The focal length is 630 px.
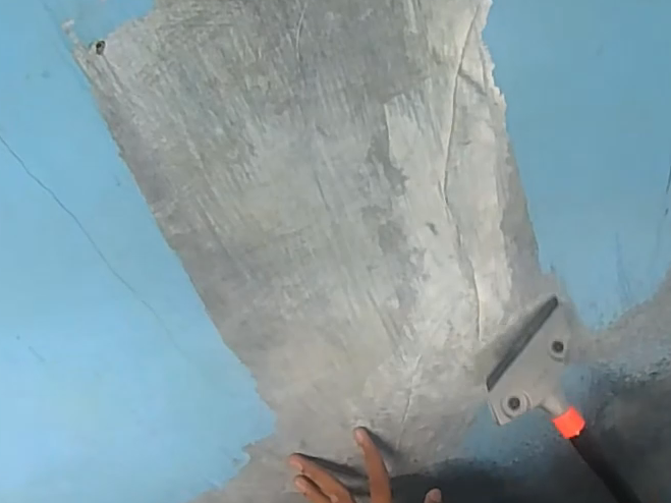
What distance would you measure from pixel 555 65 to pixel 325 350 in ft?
0.839

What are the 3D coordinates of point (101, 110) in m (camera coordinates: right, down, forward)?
(-0.123, -0.078, 0.308)

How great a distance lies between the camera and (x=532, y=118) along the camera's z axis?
38.4 cm

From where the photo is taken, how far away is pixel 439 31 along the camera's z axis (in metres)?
0.333

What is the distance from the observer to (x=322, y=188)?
37.9 cm

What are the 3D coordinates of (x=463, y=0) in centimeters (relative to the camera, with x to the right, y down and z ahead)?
(6.2, -14.2, 32.4)

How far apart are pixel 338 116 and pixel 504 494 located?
54.9 cm

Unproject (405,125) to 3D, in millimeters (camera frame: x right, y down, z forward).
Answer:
(39, -75, 366)

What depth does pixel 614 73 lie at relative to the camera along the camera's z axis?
37.0 cm

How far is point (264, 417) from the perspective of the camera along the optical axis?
486 mm

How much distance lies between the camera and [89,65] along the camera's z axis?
0.292 metres

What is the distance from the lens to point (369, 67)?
33.8 centimetres

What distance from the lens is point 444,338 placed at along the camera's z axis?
491 millimetres

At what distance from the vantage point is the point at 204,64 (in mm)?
313
